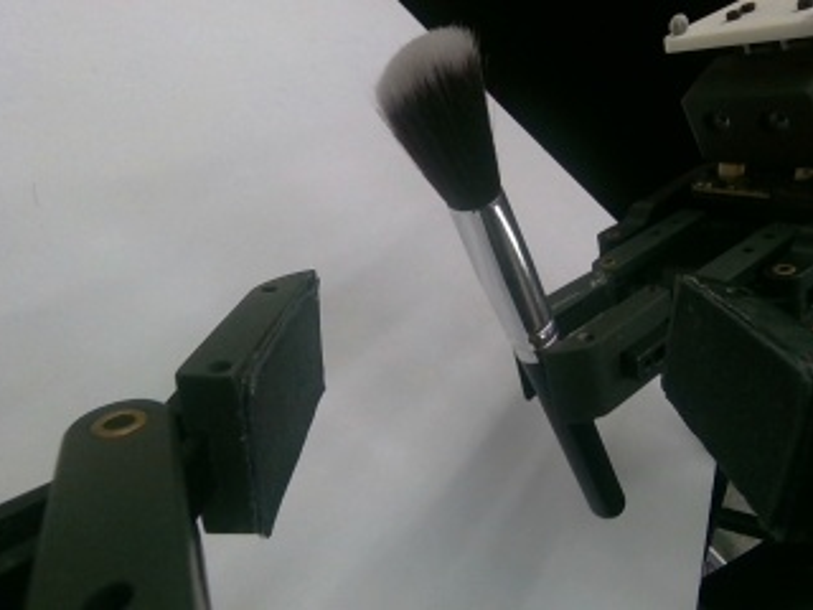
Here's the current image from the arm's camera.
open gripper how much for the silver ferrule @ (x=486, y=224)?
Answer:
Around 0.013m
